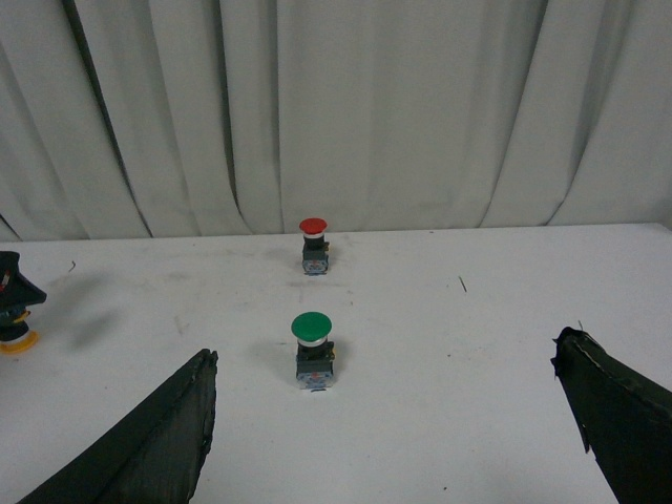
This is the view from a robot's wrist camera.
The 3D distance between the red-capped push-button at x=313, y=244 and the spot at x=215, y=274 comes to 15 cm.
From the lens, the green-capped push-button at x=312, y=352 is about 40 cm away.
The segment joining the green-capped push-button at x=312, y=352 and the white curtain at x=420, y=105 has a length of 38 cm.
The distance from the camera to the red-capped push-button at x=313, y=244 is 58 cm.
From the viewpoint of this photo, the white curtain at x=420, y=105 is 58 cm away.
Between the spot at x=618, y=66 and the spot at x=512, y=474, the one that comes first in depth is the spot at x=512, y=474.
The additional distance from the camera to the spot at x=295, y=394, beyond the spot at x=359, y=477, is 7 cm.
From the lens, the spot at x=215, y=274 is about 61 cm away.
